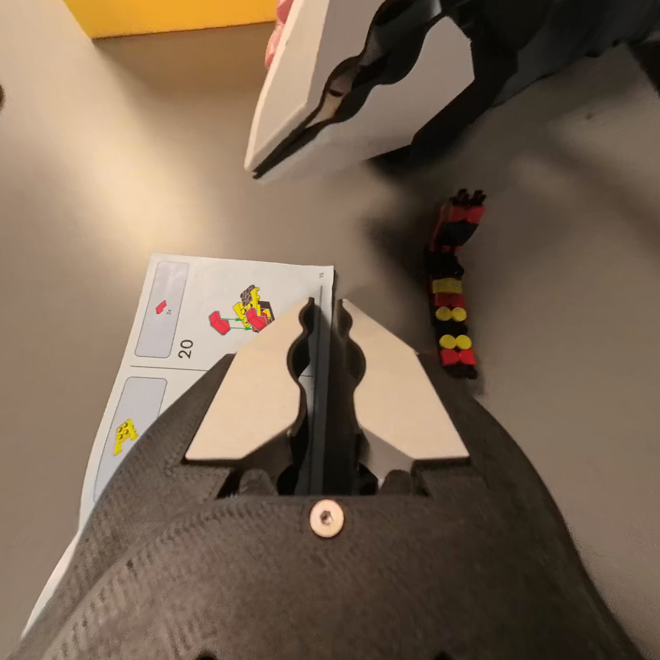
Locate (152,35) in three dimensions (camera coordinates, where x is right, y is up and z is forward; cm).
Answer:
(-13.3, 22.1, 20.7)

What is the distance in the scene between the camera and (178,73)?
0.20 metres

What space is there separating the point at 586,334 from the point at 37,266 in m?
0.31

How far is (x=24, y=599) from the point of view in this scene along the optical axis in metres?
0.11

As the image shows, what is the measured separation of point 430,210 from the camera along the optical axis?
179mm

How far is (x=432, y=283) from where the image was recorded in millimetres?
155

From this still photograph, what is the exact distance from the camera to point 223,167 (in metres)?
0.18

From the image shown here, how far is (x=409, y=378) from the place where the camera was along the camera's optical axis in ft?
0.28

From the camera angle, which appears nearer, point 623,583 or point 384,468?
point 384,468

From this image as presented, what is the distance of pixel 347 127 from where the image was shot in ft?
0.30

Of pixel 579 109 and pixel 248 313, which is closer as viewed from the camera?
pixel 248 313

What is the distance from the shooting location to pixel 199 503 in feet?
0.18

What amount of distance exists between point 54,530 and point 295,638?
14.5cm

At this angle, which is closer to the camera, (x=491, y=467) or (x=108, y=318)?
(x=491, y=467)

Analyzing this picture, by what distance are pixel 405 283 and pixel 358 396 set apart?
0.10m

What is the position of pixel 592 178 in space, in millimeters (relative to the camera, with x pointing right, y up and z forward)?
(185, 106, 195)

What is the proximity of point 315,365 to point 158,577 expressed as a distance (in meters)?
0.10
